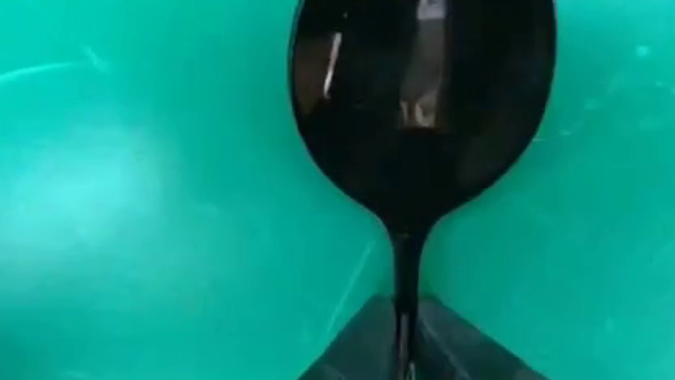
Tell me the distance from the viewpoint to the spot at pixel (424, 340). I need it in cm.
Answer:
8.4 cm
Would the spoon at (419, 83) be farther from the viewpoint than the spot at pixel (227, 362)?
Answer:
no
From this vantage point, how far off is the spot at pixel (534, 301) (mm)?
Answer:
106 mm
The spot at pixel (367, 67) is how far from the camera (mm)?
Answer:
89 mm
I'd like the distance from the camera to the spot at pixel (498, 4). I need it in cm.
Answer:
8.3 cm
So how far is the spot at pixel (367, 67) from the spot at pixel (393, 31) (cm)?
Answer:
0.7 cm
